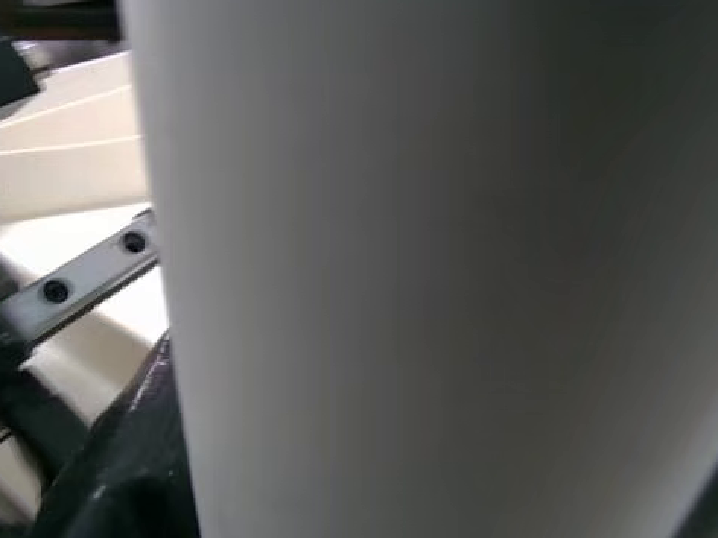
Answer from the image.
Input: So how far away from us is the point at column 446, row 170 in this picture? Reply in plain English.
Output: The z-distance from the camera to the point at column 446, row 170 is 4.5 cm.
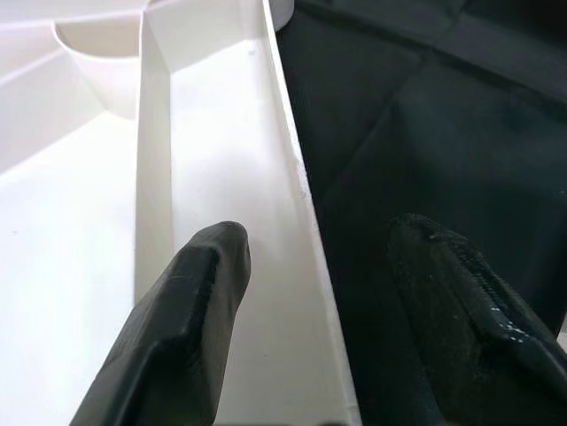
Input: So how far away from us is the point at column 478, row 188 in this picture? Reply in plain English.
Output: The z-distance from the camera to the point at column 478, row 188 is 14.6 cm.
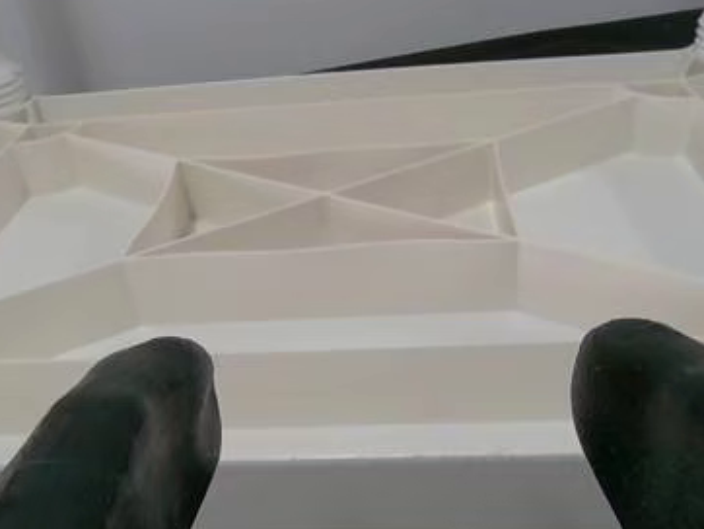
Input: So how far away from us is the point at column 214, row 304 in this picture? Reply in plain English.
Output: The z-distance from the camera to the point at column 214, row 304 is 33.6 cm.
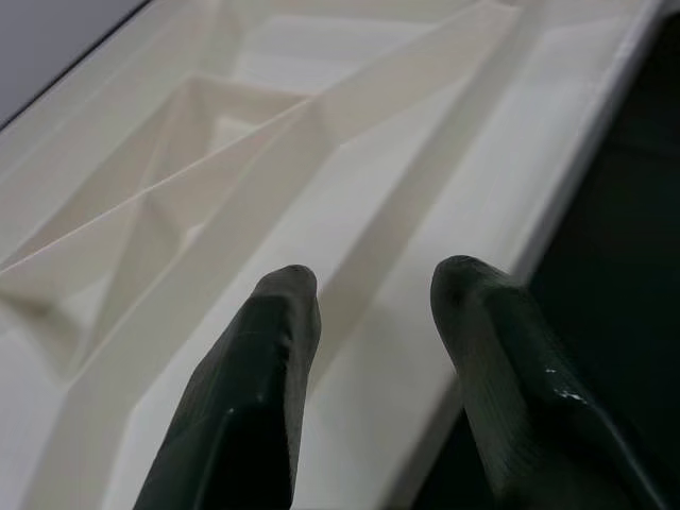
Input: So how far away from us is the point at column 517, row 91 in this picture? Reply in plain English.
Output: The z-distance from the camera to the point at column 517, row 91 is 16.6 cm.
